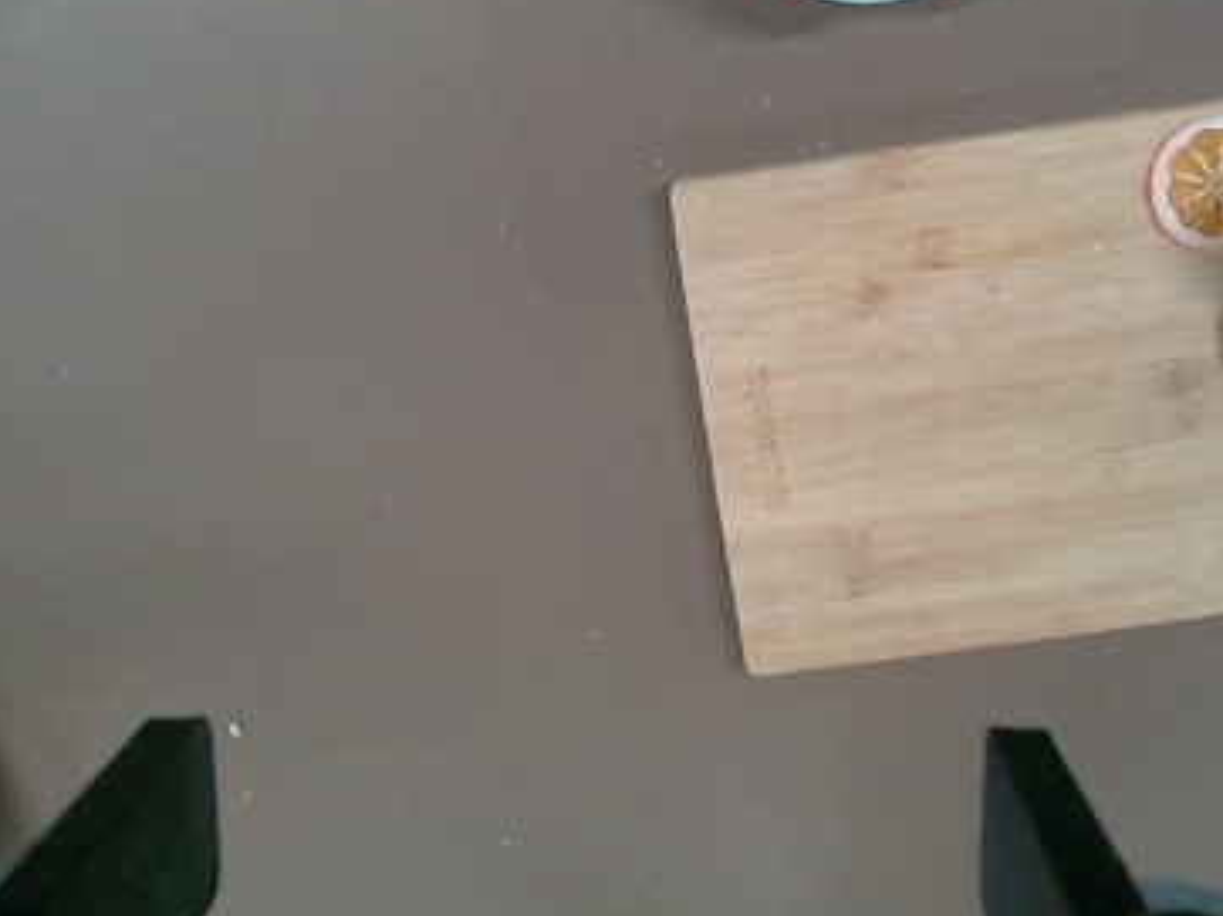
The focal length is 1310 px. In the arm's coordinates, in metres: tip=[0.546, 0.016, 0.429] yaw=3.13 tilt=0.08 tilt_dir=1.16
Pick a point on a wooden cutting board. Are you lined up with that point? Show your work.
Wooden cutting board: pixel (971, 380)
Spot straight below the gripper: (694, 236)
Gap right in the picture ≈ 0.124 m
Gap up in the picture ≈ -0.066 m
Picture right, in the arm's axes = (cos(yaw), sin(yaw)) = (cos(3.13), sin(3.13)) = (-1.000, 0.012)
Picture up, in the arm's axes = (-sin(yaw), cos(yaw)) = (-0.012, -1.000)
Move = gap right × picture right + gap up × picture up = 0.124 × (-1.000, 0.012) + (-0.066) × (-0.012, -1.000) = (-0.123, 0.067) m
New position = tip + move = (0.546, 0.016) + (-0.123, 0.067) = (0.423, 0.083) m
Length of the move = √((-0.123)² + 0.067²) = 0.140 m
Lined up (within 0.02 m)? 0.140 ≥ 0.02, so no
